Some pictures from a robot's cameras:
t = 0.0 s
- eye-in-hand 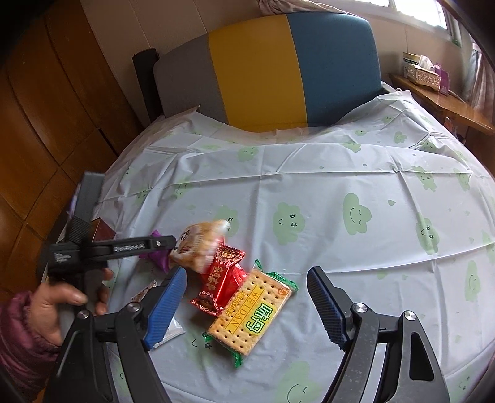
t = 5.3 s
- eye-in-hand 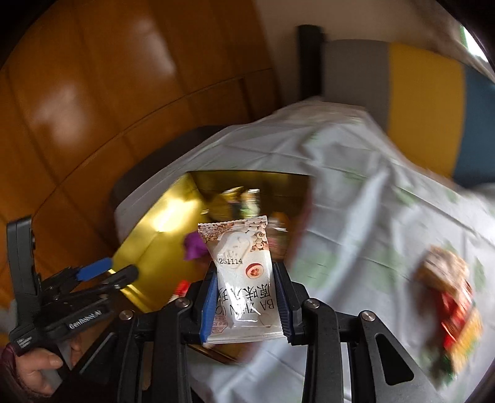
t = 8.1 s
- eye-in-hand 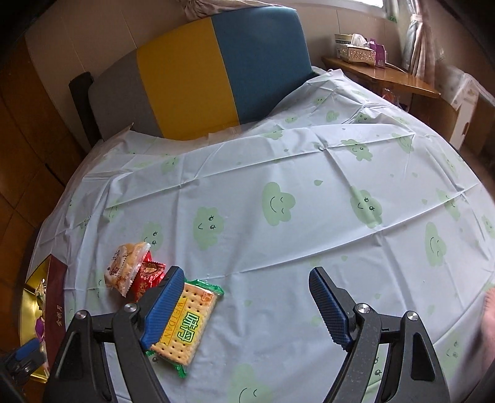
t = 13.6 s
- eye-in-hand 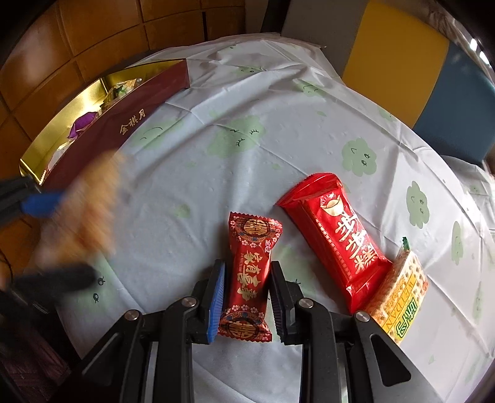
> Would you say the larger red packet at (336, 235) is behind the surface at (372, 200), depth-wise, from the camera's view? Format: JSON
{"result": false}
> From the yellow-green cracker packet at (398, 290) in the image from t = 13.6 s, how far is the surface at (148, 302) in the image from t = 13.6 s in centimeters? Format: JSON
{"result_cm": 17.5}
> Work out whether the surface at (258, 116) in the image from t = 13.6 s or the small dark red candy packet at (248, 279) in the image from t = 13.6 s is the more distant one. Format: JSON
{"result": "surface at (258, 116) in the image from t = 13.6 s"}
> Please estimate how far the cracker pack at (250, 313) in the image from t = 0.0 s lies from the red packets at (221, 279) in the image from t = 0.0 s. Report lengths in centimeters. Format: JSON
{"result_cm": 4.8}
